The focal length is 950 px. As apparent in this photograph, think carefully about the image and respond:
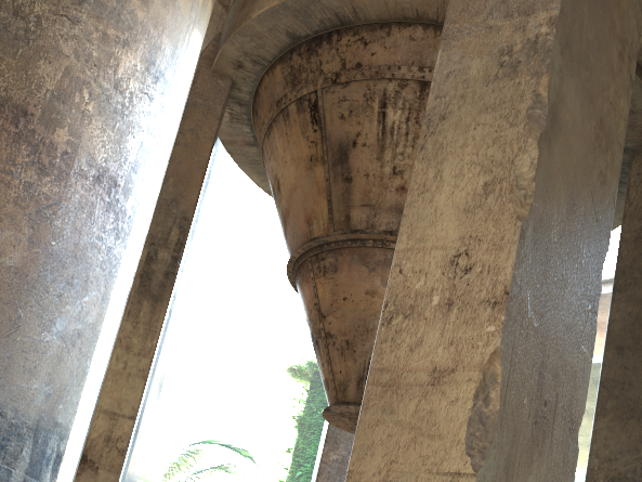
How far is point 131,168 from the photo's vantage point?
11.6 m

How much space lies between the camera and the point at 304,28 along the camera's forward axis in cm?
803

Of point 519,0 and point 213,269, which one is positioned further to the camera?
point 213,269

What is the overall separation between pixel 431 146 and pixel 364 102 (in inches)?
120

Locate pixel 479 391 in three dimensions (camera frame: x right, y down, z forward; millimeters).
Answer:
(666, 625, 3966)

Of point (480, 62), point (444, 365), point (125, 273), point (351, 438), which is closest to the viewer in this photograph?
point (444, 365)

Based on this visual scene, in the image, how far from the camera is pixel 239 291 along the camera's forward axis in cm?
2576

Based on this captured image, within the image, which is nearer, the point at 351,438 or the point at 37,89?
the point at 351,438

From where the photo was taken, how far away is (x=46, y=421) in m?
10.0

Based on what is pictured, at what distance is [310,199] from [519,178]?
3.75 metres

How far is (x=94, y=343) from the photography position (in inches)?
432

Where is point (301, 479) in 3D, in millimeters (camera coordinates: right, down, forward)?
(-893, 10857, 42791)

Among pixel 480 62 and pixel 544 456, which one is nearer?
pixel 544 456

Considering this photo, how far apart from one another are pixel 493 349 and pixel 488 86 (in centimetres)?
141

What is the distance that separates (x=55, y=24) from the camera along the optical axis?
10.9 meters

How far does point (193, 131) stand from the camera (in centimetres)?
851

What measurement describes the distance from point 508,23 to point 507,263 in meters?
1.35

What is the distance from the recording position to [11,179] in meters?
10.1

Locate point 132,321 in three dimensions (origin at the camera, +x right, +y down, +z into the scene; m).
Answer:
(-1.52, 0.64, 7.68)

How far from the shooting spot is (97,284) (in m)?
11.0

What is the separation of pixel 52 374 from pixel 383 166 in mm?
4618

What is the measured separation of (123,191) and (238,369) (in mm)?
13554

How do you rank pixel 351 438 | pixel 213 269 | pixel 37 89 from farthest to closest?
pixel 213 269 → pixel 37 89 → pixel 351 438
